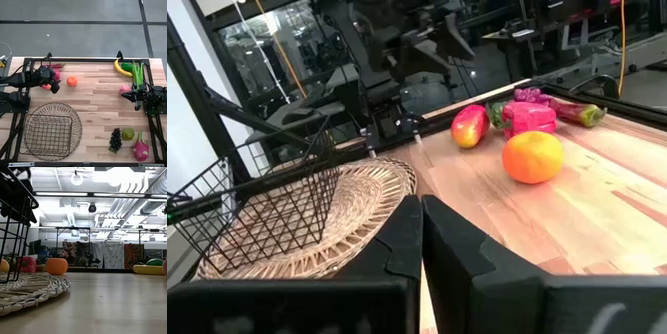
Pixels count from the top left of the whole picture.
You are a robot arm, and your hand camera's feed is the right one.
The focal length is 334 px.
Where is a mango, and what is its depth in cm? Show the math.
Pixel: (470, 125)
Opposite edges: (451, 126), (487, 126)
Span in the image = 487 - 451 = 36 px
True span ≈ 6.7 cm
Distance from the camera = focal length * true span / span in the image = 334 * 6.7 / 36 = 62.2 cm
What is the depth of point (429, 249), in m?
0.087
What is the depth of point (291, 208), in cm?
61.4
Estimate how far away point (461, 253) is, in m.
0.066
